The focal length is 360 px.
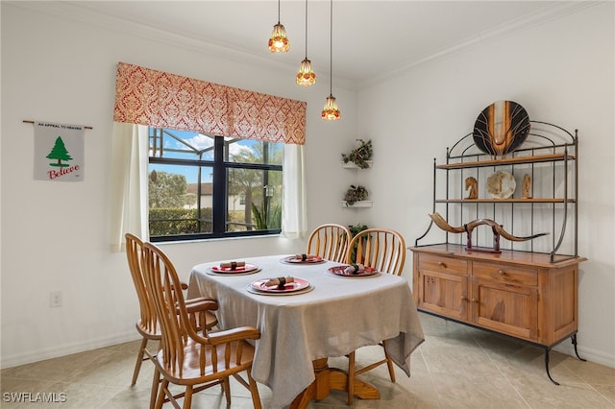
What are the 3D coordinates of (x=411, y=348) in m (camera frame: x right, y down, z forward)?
(0.61, 0.84, 2.10)

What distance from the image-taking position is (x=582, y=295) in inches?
107

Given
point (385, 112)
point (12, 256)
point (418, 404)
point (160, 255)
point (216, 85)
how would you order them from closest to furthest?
point (160, 255), point (418, 404), point (12, 256), point (216, 85), point (385, 112)

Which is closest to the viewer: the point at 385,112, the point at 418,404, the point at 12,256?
the point at 418,404

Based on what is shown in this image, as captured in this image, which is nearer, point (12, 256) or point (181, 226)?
point (12, 256)

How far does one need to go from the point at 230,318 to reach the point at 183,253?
163 cm

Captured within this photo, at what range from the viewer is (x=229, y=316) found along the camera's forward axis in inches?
75.2

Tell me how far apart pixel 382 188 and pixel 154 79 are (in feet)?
8.82

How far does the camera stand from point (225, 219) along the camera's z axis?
3.69m

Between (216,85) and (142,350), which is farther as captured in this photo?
(216,85)

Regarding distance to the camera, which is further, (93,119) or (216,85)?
(216,85)

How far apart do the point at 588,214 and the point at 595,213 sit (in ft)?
0.14

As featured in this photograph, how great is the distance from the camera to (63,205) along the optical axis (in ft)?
9.10

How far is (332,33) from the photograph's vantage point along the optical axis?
322 centimetres

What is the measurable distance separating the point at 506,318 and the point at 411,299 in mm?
1054

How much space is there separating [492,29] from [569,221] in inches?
68.8

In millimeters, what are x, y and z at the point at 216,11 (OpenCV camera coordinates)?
(-723, -1542, 2857)

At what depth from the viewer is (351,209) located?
15.1 feet

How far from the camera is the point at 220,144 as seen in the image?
12.0ft

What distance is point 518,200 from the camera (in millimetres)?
2820

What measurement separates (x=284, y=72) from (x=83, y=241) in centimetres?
257

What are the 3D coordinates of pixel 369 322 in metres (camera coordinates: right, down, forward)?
(0.32, 0.60, 1.83)

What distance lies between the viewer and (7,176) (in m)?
2.56
